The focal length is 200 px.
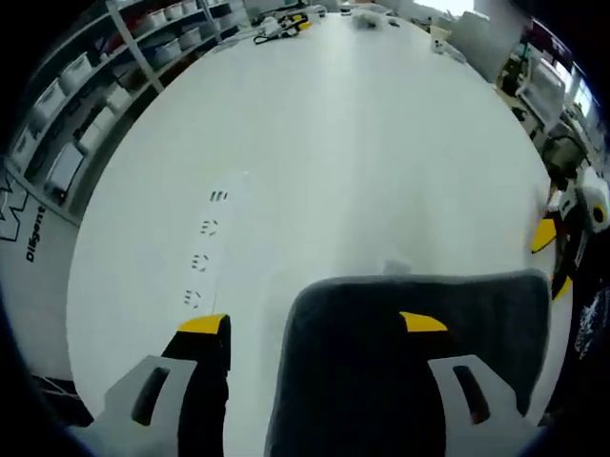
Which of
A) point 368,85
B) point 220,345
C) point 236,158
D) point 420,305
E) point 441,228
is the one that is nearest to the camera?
point 220,345

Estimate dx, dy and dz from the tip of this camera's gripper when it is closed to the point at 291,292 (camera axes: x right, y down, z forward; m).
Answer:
(-0.013, 0.008, 0.053)

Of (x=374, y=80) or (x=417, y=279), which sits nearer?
(x=417, y=279)

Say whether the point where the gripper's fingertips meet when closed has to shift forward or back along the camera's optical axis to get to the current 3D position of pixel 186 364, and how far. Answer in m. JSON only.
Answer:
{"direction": "back", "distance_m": 0.067}

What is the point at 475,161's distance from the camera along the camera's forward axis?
200 mm

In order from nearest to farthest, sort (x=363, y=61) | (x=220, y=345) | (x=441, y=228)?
(x=220, y=345) < (x=441, y=228) < (x=363, y=61)

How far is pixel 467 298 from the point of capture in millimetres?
140

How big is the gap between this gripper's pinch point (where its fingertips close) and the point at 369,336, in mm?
67

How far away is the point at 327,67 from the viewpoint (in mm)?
338

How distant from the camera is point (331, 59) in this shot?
358 mm

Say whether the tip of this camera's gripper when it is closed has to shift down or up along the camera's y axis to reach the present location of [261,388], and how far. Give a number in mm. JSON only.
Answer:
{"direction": "down", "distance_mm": 101}

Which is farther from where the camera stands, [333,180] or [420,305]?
[333,180]

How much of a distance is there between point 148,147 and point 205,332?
0.488 metres

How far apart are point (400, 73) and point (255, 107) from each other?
0.311m

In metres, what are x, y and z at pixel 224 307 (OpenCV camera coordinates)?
(-0.084, 0.079, 0.179)

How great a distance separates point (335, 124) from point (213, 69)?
1.962 feet

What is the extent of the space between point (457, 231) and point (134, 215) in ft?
1.541

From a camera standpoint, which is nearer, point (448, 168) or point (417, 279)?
point (417, 279)

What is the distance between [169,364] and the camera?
5.3cm

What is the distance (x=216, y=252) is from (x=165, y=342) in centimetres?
13.7

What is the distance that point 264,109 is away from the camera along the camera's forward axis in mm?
293

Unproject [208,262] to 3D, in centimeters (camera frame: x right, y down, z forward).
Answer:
(-11.0, 3.7, 20.1)

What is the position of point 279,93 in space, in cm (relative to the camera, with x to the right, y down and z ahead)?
(-5.3, -24.7, 31.0)

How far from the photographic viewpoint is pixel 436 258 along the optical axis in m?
0.167

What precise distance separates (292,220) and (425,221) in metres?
0.139

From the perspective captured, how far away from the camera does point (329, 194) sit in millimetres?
210

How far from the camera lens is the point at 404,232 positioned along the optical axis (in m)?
0.182
